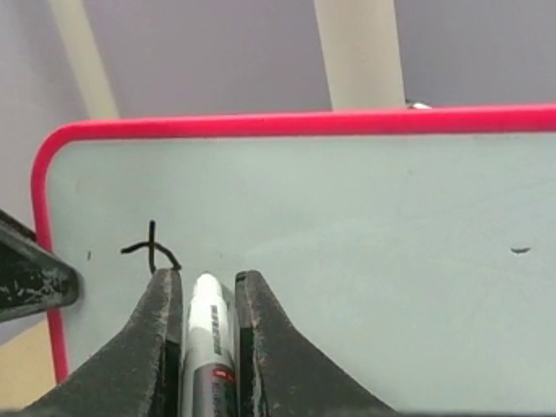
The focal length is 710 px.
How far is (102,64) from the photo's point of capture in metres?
0.61

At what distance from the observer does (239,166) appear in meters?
0.21

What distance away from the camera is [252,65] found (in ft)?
2.33

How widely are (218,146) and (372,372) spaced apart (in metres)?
0.08

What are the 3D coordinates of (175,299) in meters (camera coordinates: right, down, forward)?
(-0.019, 0.017, 0.131)

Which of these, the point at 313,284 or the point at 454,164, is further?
the point at 313,284

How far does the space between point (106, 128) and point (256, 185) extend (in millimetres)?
59

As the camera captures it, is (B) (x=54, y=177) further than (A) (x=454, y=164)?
Yes

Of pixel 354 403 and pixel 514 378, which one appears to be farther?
pixel 514 378

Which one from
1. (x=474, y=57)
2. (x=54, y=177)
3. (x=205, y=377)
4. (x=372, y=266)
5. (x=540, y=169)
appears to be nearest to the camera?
(x=205, y=377)

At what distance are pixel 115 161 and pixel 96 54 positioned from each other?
0.38 m

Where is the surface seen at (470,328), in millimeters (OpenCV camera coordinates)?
(49, 31, 186)

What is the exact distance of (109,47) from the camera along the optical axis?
0.61m

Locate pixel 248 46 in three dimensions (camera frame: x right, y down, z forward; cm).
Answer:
(-3.0, -16.1, 70.0)

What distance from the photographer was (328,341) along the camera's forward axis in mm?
205

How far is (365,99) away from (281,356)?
158 mm

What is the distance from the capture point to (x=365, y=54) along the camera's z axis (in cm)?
23.3

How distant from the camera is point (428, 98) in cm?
81.1

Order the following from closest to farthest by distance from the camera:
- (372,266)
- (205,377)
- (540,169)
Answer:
(205,377), (540,169), (372,266)

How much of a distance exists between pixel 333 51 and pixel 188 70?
45.2 centimetres

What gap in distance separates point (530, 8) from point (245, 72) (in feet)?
0.88

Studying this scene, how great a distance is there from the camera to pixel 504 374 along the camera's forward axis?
18.4cm

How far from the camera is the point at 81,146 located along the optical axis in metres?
0.24
